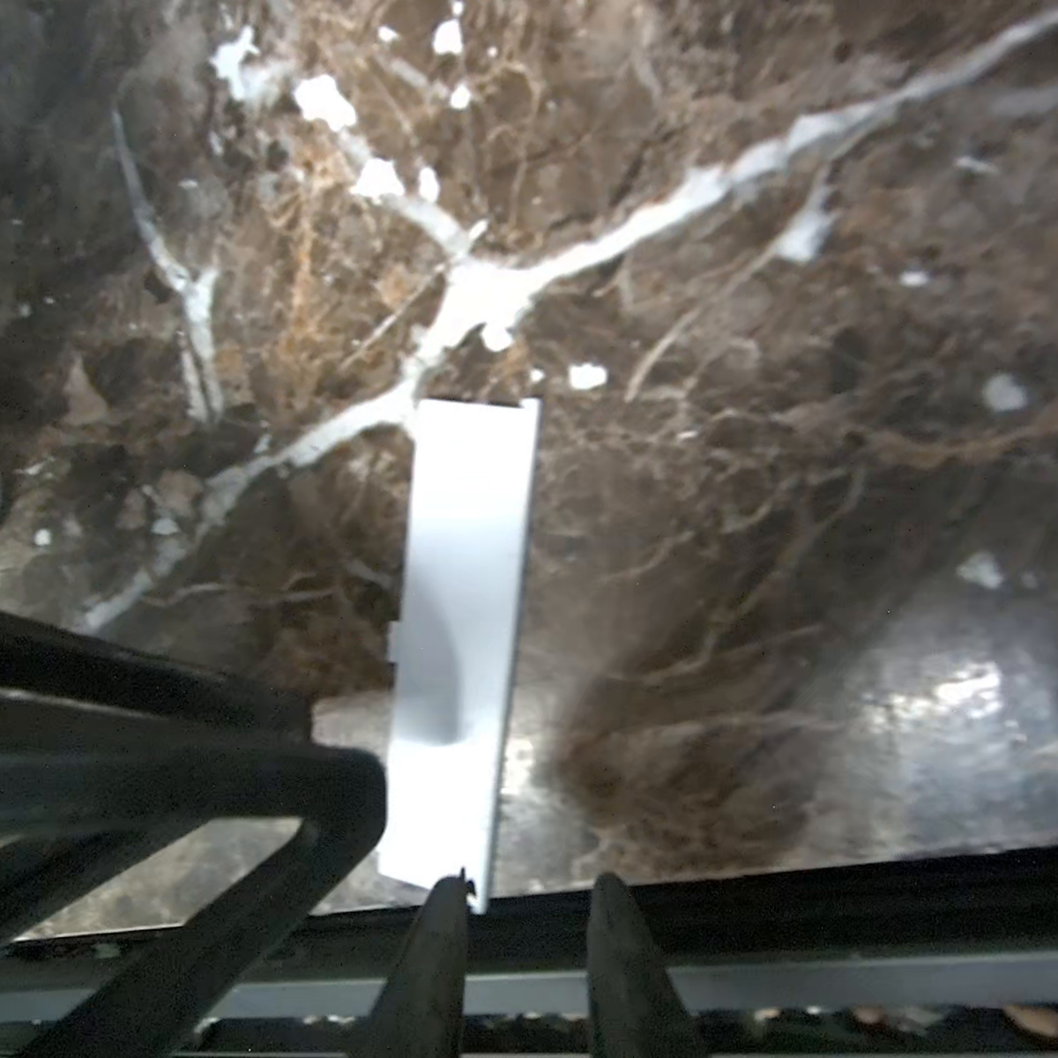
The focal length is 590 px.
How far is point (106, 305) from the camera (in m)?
0.141
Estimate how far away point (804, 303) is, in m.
0.101
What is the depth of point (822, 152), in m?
0.098
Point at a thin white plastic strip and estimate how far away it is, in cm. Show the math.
Location: (474, 443)
Edge pixels: (391, 644), (515, 656)
Apparent span = sqrt((515 - 391)^2 + (656 - 644)^2) = 125 px
Actual span: about 2.7 cm
Depth = focal length * actual span / apparent span = 590 * 2.7 / 125 = 12.7 cm
